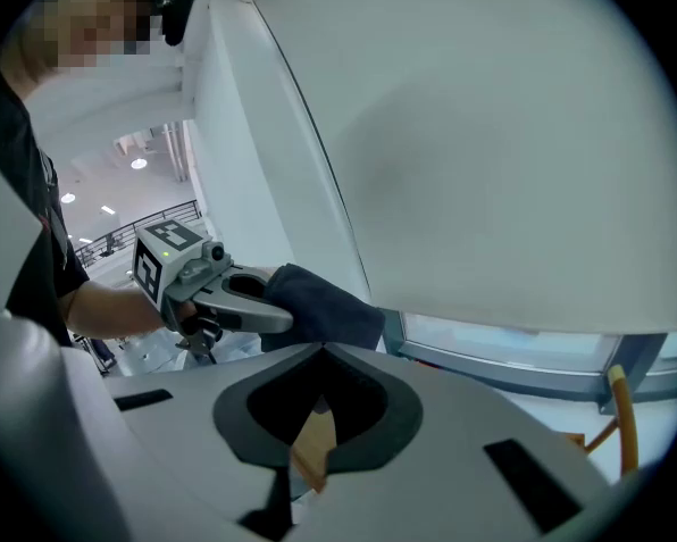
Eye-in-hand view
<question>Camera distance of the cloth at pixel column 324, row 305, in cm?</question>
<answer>~16.9cm.</answer>
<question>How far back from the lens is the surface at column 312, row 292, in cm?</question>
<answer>~17.1cm.</answer>
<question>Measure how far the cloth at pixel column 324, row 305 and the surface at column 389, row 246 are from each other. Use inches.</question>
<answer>~15.0in.</answer>
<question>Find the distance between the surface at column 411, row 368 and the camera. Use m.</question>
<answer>~0.074m.</answer>
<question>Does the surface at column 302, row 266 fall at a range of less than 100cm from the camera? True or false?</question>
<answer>True.</answer>
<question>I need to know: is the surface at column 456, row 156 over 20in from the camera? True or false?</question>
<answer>False.</answer>
